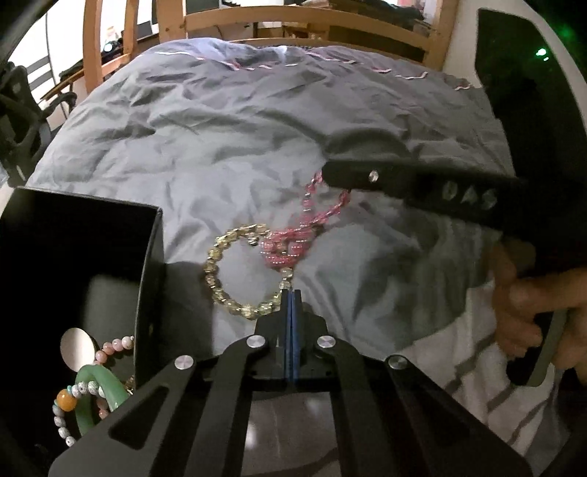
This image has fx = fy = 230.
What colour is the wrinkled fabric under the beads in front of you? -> Grey
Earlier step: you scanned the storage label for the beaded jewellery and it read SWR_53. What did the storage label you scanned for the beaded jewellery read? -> SWR_53
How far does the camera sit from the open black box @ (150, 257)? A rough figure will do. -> The distance between the lens and the open black box @ (150, 257) is 9 cm.
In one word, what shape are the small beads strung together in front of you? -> Round
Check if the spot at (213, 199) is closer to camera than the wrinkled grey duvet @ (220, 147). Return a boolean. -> True
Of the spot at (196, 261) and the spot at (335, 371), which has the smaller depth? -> Of the spot at (335, 371) and the spot at (196, 261), the one nearer the lens is the spot at (335, 371).
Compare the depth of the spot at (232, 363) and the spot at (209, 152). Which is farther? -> Out of the spot at (232, 363) and the spot at (209, 152), the one further from the camera is the spot at (209, 152).
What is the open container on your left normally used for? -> It is normally used for holding and storing items.
